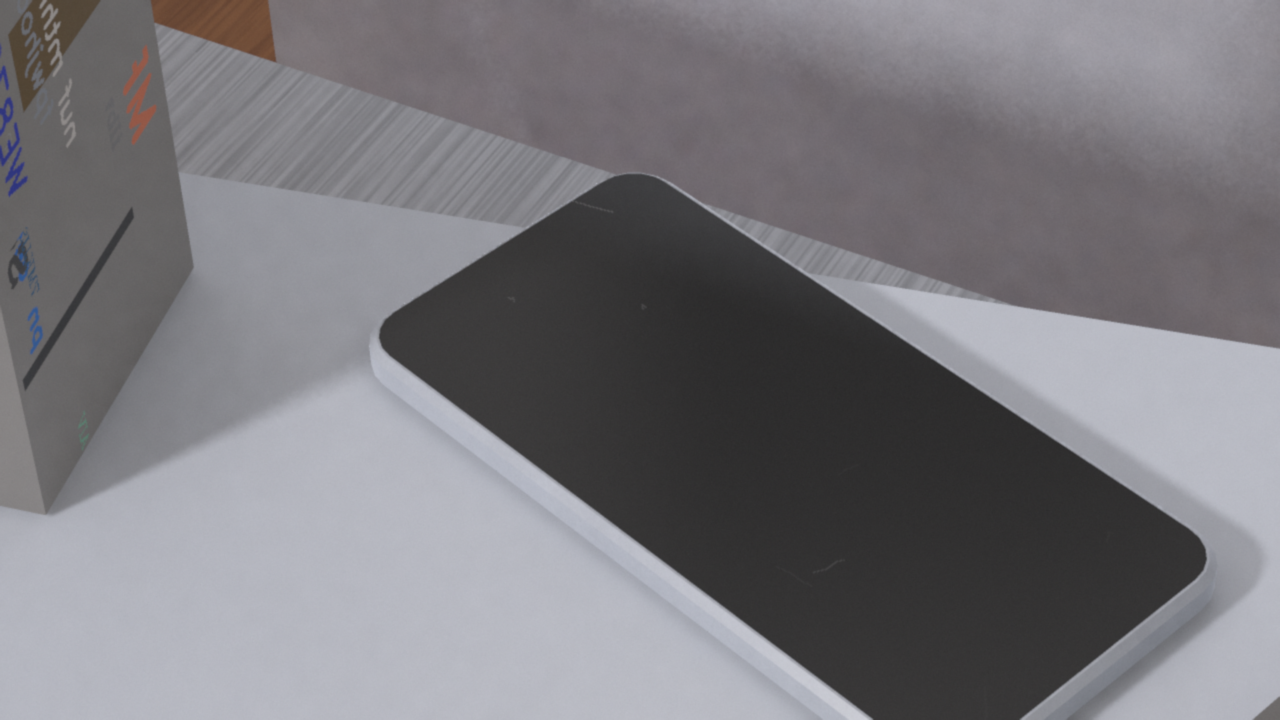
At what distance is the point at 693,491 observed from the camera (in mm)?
608

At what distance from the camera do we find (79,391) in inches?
24.55

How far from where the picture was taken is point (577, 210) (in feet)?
2.186

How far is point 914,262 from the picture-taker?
1.122 m

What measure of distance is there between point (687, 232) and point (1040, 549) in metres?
0.108

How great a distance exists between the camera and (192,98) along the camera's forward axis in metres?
0.713

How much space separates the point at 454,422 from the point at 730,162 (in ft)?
1.703

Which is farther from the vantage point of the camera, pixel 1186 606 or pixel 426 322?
pixel 426 322

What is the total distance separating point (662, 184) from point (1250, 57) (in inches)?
14.77

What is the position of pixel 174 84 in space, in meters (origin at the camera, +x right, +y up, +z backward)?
(-0.100, 0.059, -0.717)

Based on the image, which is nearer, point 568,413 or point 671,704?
point 671,704

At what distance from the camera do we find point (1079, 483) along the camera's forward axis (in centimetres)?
60.7

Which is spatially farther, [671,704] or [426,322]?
[426,322]

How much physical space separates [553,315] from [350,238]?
5.5 cm

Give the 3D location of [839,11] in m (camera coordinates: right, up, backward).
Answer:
(0.064, 0.112, -1.067)

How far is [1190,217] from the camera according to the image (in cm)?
104.9

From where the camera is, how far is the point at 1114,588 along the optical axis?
0.587 meters

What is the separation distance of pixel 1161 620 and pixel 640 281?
129mm

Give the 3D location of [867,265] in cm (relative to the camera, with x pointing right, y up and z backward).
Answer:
(4.6, 1.9, -66.8)

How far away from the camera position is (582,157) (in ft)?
3.838

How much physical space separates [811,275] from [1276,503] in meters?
0.106
